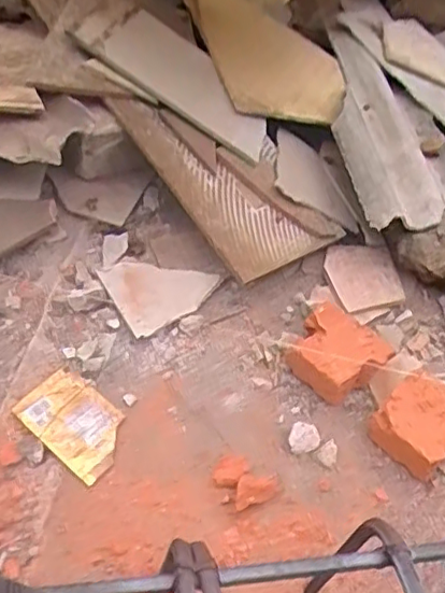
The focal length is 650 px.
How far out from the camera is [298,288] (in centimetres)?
73.1

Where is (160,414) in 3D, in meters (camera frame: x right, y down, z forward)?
(-0.059, 0.114, 0.615)

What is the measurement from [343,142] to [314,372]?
0.942 feet

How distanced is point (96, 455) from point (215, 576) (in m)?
0.26

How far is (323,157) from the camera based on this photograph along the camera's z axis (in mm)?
832

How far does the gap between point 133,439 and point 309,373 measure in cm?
17.8

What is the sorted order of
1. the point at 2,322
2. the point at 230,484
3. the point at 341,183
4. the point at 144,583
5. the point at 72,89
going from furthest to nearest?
the point at 341,183, the point at 72,89, the point at 2,322, the point at 230,484, the point at 144,583

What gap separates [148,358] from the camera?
2.119 ft

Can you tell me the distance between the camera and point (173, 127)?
732 mm

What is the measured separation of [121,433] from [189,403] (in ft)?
0.24

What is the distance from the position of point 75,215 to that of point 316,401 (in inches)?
13.16

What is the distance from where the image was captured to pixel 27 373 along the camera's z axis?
0.62 m

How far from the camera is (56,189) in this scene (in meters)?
0.76

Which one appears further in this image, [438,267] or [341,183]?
[341,183]

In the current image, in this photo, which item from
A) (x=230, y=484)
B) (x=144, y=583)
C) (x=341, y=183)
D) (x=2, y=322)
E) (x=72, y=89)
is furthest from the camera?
(x=341, y=183)

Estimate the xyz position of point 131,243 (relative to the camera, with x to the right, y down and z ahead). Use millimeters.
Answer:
(-102, -59, 726)

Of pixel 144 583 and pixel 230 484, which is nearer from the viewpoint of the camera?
pixel 144 583

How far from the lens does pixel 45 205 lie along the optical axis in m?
0.72

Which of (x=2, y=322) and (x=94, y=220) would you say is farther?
(x=94, y=220)

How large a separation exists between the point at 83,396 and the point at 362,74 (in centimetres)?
56.8

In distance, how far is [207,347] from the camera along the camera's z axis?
67.0 cm

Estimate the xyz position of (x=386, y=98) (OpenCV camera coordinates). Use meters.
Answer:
(0.210, -0.253, 0.861)

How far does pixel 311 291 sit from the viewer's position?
0.73 m
